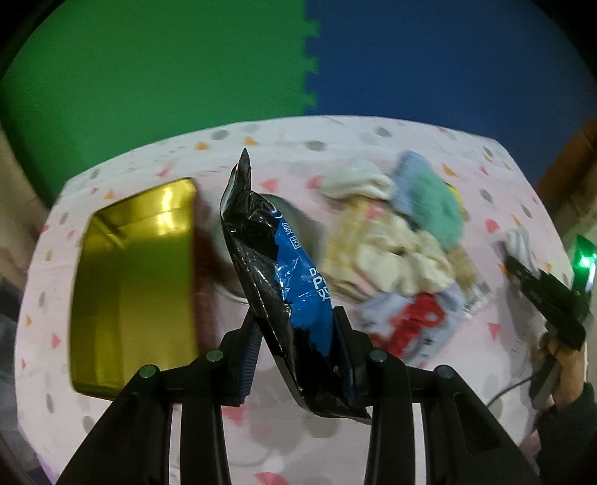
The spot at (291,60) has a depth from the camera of 29cm.
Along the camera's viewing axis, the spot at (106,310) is 21cm out.
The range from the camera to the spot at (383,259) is 20cm.
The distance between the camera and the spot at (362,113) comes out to 39cm.
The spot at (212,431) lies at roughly 4cm from the camera.
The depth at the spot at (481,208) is 28cm.
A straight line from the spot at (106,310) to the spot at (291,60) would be 47cm long.
